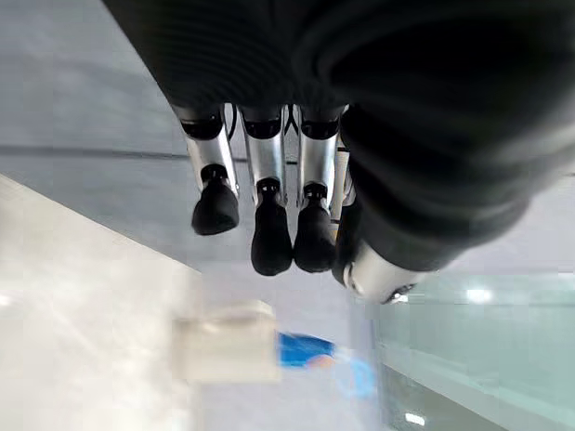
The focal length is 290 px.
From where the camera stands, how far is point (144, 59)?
80 mm

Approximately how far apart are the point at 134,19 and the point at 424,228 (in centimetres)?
8.2

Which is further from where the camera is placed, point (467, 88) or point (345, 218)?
point (345, 218)

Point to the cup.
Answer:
(227,342)

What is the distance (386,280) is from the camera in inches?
4.27

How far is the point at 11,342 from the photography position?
5.05 inches

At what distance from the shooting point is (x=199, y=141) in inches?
5.13

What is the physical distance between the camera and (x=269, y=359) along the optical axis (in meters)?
0.351

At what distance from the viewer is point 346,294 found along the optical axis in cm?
55.2

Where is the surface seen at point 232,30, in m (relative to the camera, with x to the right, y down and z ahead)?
(-0.011, -0.037, 0.061)

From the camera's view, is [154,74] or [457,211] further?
[154,74]

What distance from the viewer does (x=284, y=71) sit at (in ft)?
0.222

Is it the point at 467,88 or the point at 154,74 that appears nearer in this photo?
the point at 467,88

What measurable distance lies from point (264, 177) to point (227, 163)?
0.075 feet

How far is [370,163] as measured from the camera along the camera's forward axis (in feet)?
0.226

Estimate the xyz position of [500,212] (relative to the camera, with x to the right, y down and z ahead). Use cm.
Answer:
(4.7, -0.1, 6.3)

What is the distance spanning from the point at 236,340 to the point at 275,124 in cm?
30.9

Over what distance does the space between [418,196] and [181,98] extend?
0.246 ft
